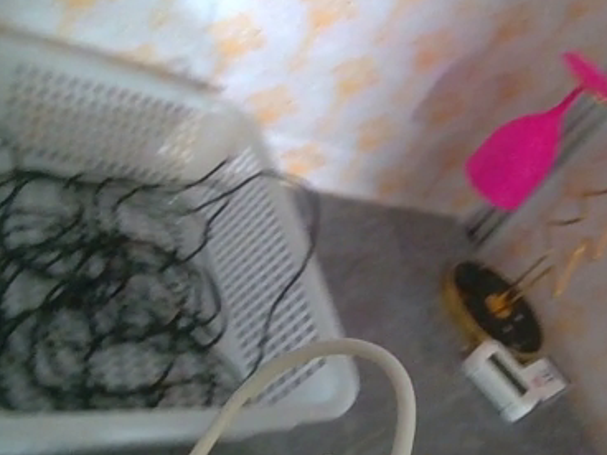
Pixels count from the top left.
does the point at (485, 417) sit closer to the lens than the point at (307, 297) does
=> No
In this photo, does the point at (581, 114) lie less than 40 cm from the point the shot was taken from?
=> No
Which sits closer to the camera, the point at (447, 182) or the point at (109, 454), in this frame?
=> The point at (109, 454)
Tell me the distance between the camera and the point at (266, 89).
=> Around 69.6 cm
